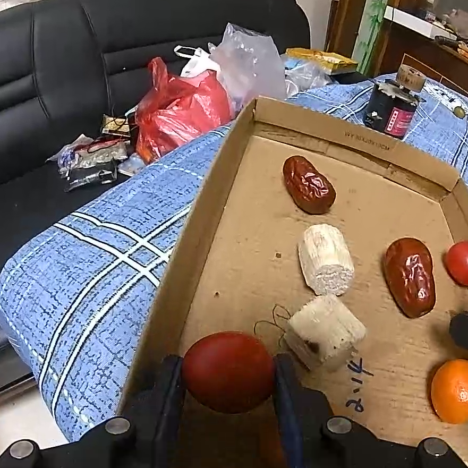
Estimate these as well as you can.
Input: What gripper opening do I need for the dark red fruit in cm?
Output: 3.1 centimeters
